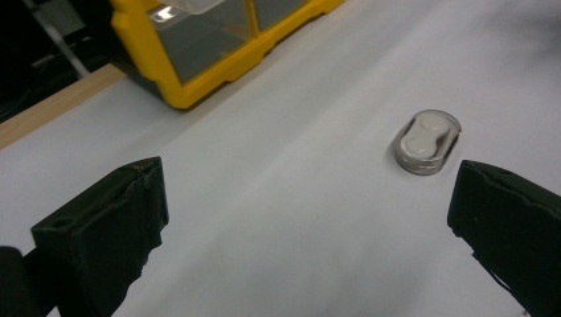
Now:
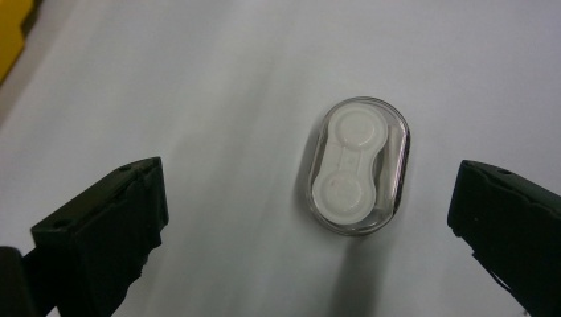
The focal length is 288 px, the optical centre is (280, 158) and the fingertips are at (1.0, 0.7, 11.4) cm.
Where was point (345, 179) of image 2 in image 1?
[420, 140]
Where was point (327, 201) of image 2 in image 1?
[408, 145]
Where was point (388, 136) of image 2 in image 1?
[448, 131]
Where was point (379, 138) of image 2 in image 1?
[443, 129]
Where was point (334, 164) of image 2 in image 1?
[415, 132]
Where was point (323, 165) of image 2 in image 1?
[410, 131]
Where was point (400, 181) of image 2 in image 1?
[446, 153]
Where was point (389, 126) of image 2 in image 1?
[450, 127]
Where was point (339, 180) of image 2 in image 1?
[416, 139]
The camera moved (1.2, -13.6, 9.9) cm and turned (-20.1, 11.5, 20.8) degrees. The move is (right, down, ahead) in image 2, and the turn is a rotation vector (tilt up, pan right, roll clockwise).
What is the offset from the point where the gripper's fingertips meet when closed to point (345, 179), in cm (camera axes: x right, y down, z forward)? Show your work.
In image 1: (420, 140)
Lens distortion: small
With the camera's turn undone = (420, 140) rotated by (20.1, -11.5, -20.8) degrees = (332, -3)
Disparity in y = -3 - 179 = -182 px
Pixels from centre = -3 - 158 = -161 px
Depth = (focal length × move down - pixels from centre × move ahead) / disparity = (288 × (-13.6) - (-161) × 9.9) / (-182) = (-3916.8 - (-1593.9)) / (-182) = -2322.9 / (-182) = 12.8 cm
Right of the camera = (x - centre x) × depth / focal length = (345 - 280) × 12.8 / 288 = 2.9 cm
Down from the camera = (y - centre y) × depth / focal length = (179 - 158) × 12.8 / 288 = 0.9 cm
Offset = (right, down, depth) - fingertips = (2.9, 0.9, 12.8) - (1.0, 0.7, 11.4) = (1.9, 0.2, 1.4) cm
Would the fingertips close on that exact spot? maybe
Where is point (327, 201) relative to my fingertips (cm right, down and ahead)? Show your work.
In image 1: (408, 145)
Lens distortion: small
With the camera's turn undone = (408, 145) rotated by (20.1, -11.5, -20.8) degrees = (322, 6)
Disparity in y = 6 - 201 = -195 px
Pixels from centre = 6 - 158 = -152 px
Depth = (focal length × move down - pixels from centre × move ahead) / disparity = (288 × (-13.6) - (-152) × 9.9) / (-195) = (-3916.8 - (-1504.8)) / (-195) = -2412 / (-195) = 12.4 cm
Right of the camera = (x - centre x) × depth / focal length = (327 - 280) × 12.4 / 288 = 2.0 cm
Down from the camera = (y - centre y) × depth / focal length = (201 - 158) × 12.4 / 288 = 1.9 cm
Offset = (right, down, depth) - fingertips = (2.0, 1.9, 12.4) - (1.0, 0.7, 11.4) = (1.0, 1.2, 1.0) cm
Would the fingertips close on that exact spot? maybe
